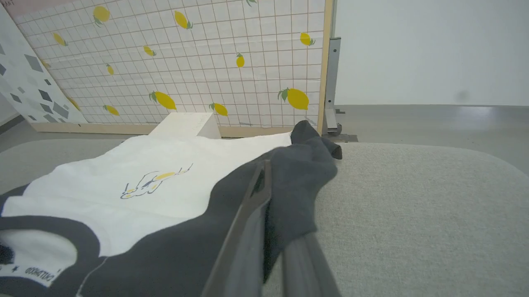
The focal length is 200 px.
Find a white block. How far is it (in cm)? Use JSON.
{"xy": [186, 123], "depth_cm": 85.2}
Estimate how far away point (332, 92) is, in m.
0.893
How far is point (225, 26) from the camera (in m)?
0.656
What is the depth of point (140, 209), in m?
0.222
